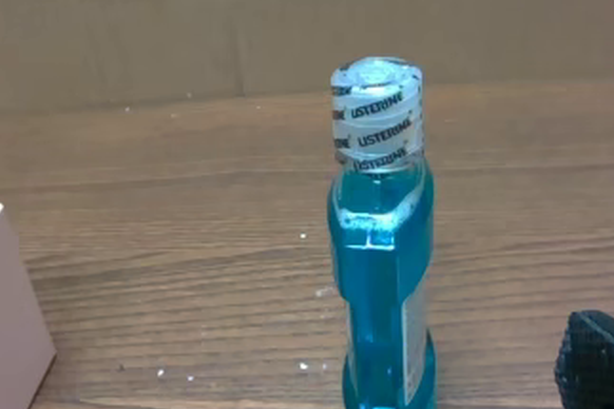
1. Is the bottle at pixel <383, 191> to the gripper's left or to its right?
right
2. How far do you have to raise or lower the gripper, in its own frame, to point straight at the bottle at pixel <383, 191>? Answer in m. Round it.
down by 0.04
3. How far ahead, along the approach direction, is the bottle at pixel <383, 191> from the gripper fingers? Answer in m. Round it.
0.11
